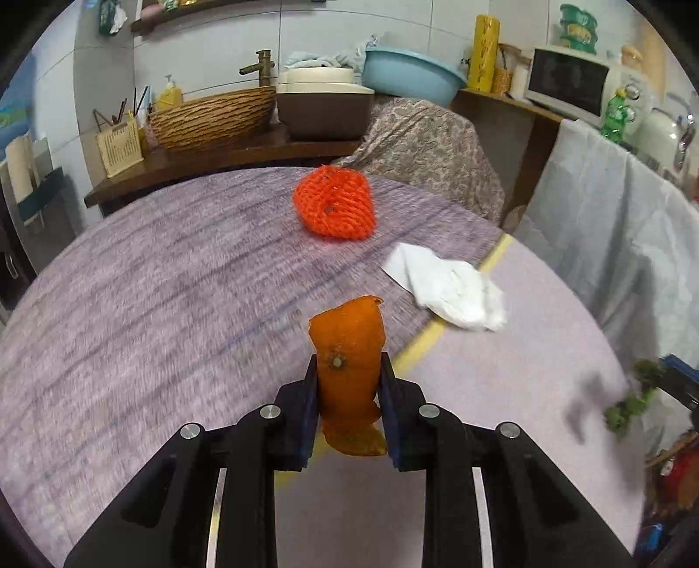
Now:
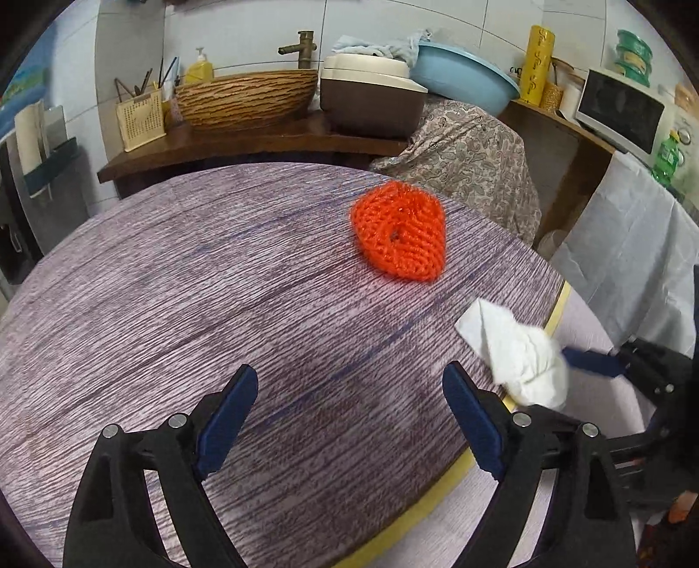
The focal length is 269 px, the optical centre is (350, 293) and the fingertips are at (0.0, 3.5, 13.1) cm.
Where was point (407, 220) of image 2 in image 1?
[337, 193]
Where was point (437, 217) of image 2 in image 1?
[360, 187]
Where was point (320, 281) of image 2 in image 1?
[271, 248]
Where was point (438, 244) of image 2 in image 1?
[365, 208]
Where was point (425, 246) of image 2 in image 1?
[353, 210]
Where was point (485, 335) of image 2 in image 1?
[408, 271]
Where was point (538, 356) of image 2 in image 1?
[463, 282]
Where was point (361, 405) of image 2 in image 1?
[299, 328]
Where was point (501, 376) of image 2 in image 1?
[423, 299]
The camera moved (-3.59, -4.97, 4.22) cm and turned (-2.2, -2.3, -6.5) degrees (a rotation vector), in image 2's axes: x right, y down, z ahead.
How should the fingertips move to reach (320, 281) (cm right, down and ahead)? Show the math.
In image 1: (271, 248)
Lens distortion: small
Without the rotation = (271, 248) rotated by (2.2, 2.3, 6.5) degrees = (288, 230)
Disparity in y = 230 − 281 = -51 px
Pixels from centre = 230 − 293 = -63 px
Depth = (focal length × move down − pixels from centre × move ahead) / disparity = (269 × (-4.97) − (-63) × 4.22) / (-51) = (-1336.93 − (-265.86)) / (-51) = -1071.07 / (-51) = 21.0 cm
Right of the camera = (x − centre x) × depth / focal length = (320 − 350) × 21.0 / 269 = -2.3 cm
Down from the camera = (y − centre y) × depth / focal length = (281 − 293) × 21.0 / 269 = -0.9 cm
Offset = (right, down, depth) − fingertips = (-2.3, -0.9, 21.0) − (0.0, 3.5, 13.1) = (-2.3, -4.4, 7.9) cm
Between the fingers? no
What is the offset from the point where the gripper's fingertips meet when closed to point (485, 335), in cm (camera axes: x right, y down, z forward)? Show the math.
In image 1: (408, 271)
Lens distortion: too large to triangulate
Depth by eye ≈ 17.0 cm
Right of the camera ≈ 9.4 cm
Down from the camera ≈ 3.0 cm
Offset = (right, down, depth) − fingertips = (9.4, 3.0, 17.0) − (0.0, 3.5, 13.1) = (9.4, -0.5, 3.9) cm
Between the fingers? no
